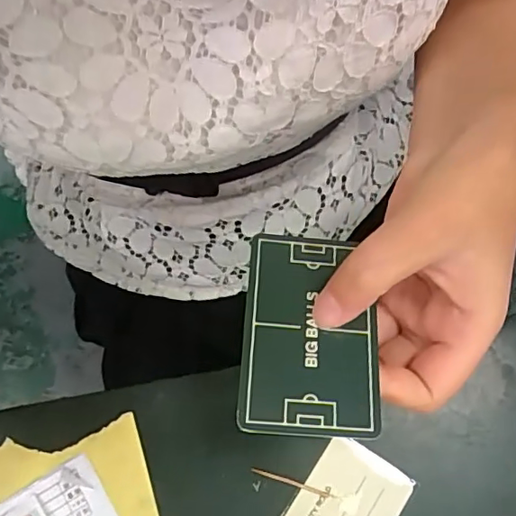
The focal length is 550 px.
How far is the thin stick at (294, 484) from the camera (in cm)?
31.7
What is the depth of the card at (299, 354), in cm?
22.3
